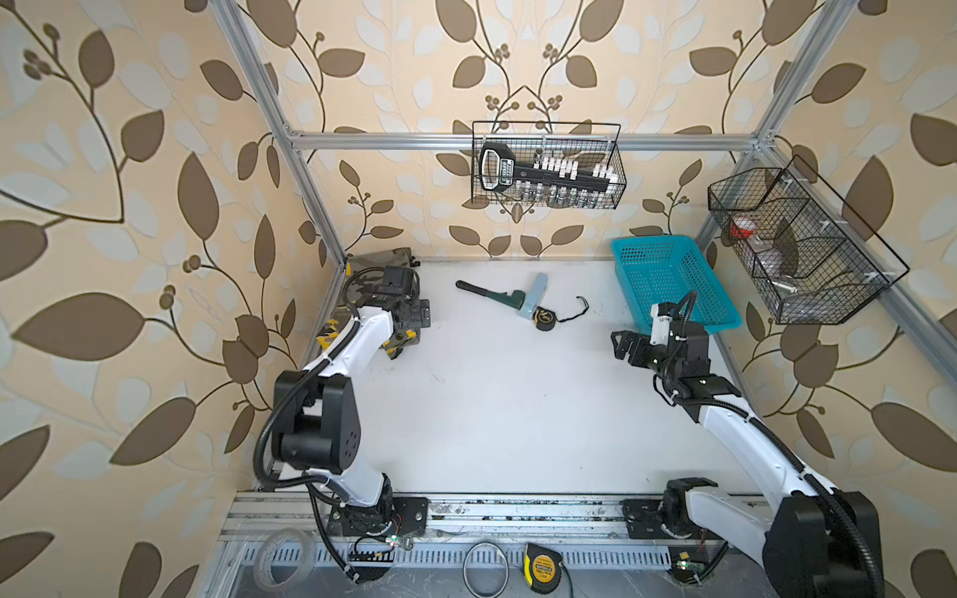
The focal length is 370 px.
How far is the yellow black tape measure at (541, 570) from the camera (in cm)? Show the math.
Real size: about 7.4 cm
Edge pixels: (521, 567), (561, 572)
Size in pixels = sqrt((561 - 521)^2 + (572 - 567)^2) = 40 px
Distance = focal length * real size / size in pixels = 370 * 7.4 / 40 = 68.5 cm
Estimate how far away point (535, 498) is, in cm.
78.1
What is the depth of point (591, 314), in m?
1.099
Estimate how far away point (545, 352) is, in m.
1.026
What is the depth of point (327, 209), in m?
1.119
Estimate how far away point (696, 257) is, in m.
1.109
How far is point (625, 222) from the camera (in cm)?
115.4
